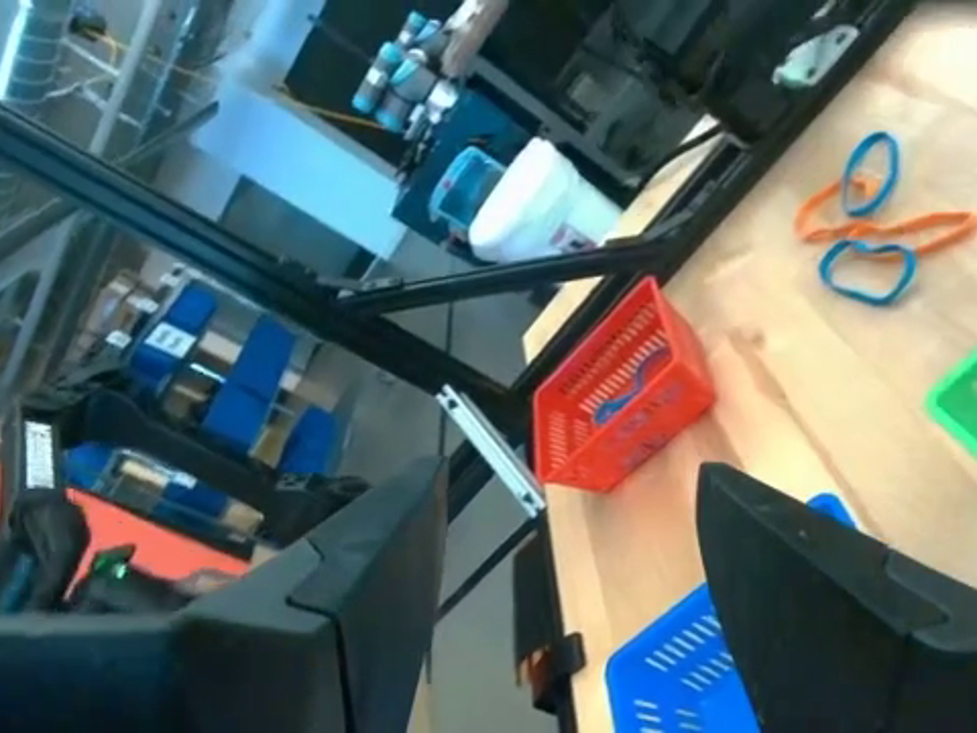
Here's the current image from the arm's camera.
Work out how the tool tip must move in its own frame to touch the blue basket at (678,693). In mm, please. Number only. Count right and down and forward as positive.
[75, 223, 166]
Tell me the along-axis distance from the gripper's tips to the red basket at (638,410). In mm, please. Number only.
319
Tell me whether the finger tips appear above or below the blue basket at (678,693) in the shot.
above
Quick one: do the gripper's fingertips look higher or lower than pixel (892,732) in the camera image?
higher
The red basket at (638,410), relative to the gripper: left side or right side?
right
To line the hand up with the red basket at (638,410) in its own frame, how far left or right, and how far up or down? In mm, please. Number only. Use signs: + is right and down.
[73, 129]
